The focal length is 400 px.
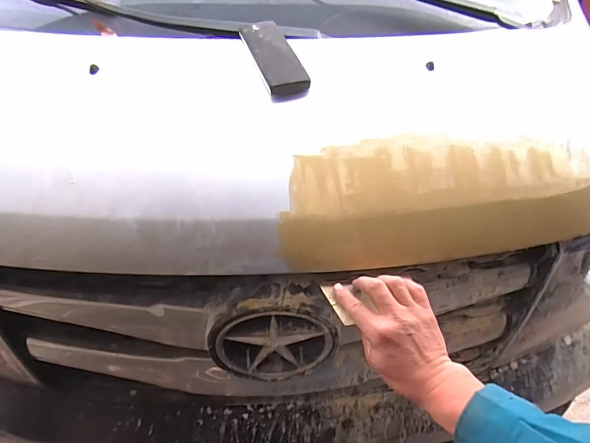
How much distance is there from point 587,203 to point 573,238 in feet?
0.193

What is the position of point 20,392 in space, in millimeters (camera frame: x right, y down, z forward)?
(-482, 299, 694)

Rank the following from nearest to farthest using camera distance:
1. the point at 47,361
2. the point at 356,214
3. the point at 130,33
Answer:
the point at 356,214, the point at 47,361, the point at 130,33

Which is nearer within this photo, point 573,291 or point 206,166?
point 206,166

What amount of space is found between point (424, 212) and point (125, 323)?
18.92 inches

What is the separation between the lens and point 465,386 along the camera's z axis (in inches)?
16.96

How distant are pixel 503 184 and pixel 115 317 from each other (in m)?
0.626

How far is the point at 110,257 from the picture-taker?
0.534 metres

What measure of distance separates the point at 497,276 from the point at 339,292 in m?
0.286

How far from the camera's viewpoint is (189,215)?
0.549 m

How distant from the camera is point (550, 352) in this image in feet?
2.416

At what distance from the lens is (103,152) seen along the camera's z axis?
0.583 meters

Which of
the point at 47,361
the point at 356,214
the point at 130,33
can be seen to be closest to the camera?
the point at 356,214

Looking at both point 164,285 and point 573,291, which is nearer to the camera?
point 164,285

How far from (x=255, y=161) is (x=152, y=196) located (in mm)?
156

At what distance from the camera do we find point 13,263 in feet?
1.859

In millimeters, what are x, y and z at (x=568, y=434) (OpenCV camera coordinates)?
(248, 193, 358)

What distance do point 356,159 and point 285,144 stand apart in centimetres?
11.4

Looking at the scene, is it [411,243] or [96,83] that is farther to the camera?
[96,83]

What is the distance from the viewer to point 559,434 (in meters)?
0.360

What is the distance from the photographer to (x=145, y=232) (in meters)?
0.540

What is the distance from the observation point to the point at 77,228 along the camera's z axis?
0.542 m

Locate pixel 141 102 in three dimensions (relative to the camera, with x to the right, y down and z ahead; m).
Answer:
(-0.253, -0.196, 0.651)
